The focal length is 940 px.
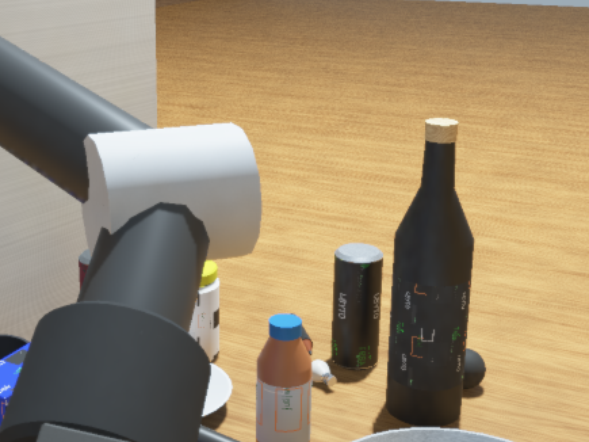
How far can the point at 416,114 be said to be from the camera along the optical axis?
92.48 inches

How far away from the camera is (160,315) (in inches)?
12.18

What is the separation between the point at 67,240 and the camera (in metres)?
1.090

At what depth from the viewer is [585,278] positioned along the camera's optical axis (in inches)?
52.89

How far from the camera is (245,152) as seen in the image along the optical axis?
1.186ft

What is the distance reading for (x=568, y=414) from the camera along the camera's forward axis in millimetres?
990

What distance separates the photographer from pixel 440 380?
3.081ft

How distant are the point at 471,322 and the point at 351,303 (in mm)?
229

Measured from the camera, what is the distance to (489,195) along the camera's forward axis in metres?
1.706

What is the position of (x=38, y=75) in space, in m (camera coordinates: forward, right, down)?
(0.390, -0.109, -0.062)

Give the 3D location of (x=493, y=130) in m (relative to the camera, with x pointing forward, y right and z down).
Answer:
(2.194, 0.455, -0.208)
